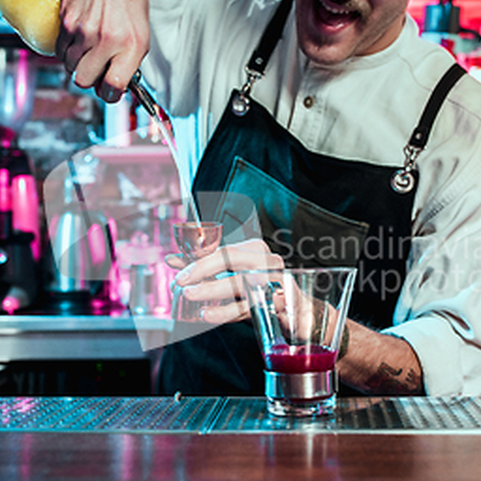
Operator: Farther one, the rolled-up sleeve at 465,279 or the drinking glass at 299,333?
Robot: the rolled-up sleeve
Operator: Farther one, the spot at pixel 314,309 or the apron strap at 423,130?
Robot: the apron strap at 423,130
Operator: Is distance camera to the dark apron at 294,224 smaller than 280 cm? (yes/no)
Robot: yes
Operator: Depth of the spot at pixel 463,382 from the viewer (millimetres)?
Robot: 1245 mm
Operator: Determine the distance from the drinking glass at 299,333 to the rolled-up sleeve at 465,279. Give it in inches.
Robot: 16.6 in
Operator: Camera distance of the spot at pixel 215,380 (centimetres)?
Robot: 141.6 cm
